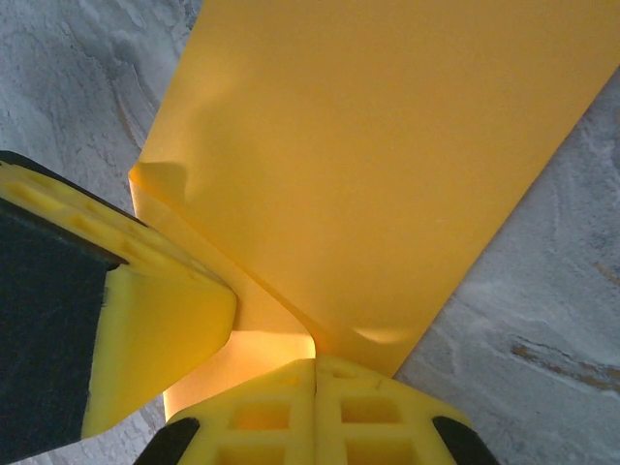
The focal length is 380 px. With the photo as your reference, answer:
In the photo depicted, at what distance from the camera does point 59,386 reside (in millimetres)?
68

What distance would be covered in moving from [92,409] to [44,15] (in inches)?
5.56

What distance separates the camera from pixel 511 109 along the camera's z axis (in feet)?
0.248

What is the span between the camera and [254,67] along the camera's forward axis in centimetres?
10.0

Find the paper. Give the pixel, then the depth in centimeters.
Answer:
(387, 145), 8.6 centimeters

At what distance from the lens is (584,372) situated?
2.86 inches

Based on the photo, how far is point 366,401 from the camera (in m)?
0.071

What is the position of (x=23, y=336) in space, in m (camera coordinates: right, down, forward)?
(-0.050, 0.018, 0.065)

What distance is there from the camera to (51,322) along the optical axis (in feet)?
0.216

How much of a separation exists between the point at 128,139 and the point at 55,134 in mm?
38

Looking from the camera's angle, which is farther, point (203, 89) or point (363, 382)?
point (203, 89)

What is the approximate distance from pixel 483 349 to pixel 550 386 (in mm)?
14

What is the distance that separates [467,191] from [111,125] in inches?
4.40

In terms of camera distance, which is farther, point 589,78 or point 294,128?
point 294,128

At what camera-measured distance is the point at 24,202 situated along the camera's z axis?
0.072 m

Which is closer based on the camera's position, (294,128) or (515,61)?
(515,61)

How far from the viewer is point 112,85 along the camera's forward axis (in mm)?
123

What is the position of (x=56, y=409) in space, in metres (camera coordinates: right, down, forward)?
(-0.047, 0.032, 0.069)
